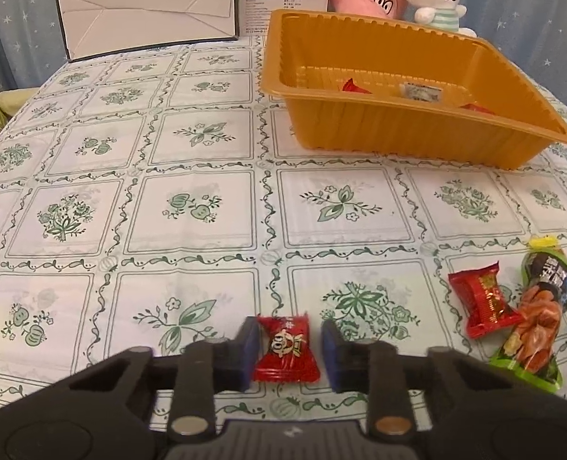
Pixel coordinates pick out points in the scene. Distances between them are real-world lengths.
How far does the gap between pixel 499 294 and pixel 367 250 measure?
0.08 meters

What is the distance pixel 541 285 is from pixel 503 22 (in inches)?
31.36

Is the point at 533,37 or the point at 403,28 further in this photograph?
the point at 533,37

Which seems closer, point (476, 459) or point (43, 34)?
point (476, 459)

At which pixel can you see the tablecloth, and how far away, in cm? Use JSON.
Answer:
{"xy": [189, 208], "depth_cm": 22.4}

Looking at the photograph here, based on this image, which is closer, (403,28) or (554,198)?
(554,198)

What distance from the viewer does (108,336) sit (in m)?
0.16

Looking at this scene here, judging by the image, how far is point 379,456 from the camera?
0.05 metres

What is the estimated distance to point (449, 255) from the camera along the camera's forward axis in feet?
0.67

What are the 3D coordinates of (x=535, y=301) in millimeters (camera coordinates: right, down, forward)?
(140, 39, 153)

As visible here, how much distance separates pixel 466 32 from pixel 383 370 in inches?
23.08

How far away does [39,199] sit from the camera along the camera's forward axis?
227mm

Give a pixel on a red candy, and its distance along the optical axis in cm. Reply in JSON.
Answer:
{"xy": [285, 348], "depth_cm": 14.6}

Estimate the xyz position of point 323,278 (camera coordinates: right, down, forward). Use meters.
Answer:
(0.022, 0.027, 0.192)

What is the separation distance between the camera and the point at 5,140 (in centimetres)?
28.4

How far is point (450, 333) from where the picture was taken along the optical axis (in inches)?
6.63

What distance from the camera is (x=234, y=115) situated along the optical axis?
0.30 metres

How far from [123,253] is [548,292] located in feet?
0.83

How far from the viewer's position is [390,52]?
35.1 centimetres
